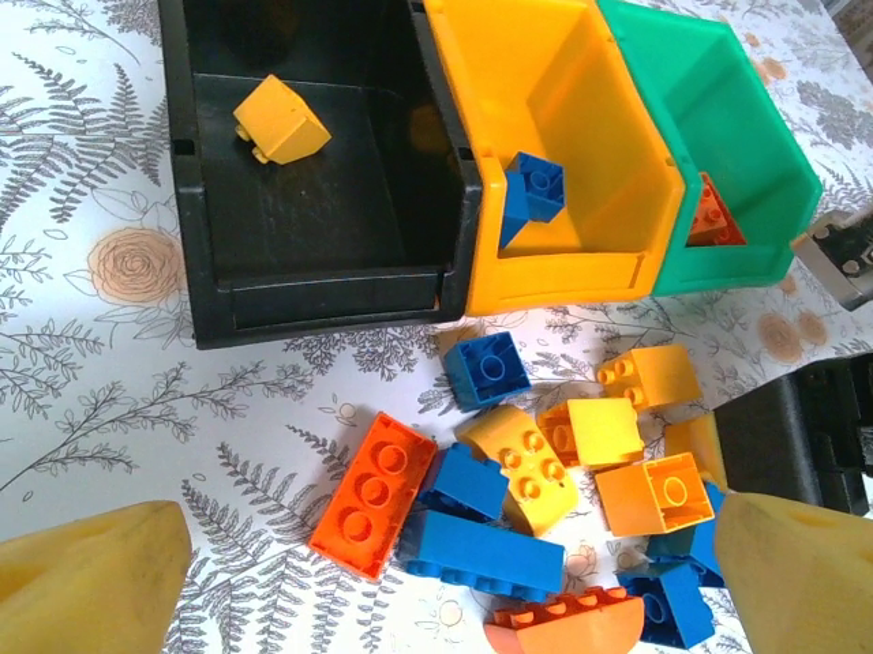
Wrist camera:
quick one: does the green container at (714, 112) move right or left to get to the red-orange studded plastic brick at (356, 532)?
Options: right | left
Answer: left
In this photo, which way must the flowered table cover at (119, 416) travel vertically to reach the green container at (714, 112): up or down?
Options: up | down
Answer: up
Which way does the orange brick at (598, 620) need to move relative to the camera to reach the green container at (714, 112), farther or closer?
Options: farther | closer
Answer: farther
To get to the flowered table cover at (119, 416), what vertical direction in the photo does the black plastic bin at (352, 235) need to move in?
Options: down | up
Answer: down
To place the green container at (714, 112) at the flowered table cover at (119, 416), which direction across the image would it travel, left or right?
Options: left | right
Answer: left
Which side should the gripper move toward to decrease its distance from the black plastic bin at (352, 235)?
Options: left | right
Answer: left
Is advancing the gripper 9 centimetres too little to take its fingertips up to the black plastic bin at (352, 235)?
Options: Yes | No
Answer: Yes
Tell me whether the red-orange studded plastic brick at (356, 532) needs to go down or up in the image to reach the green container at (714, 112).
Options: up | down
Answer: up
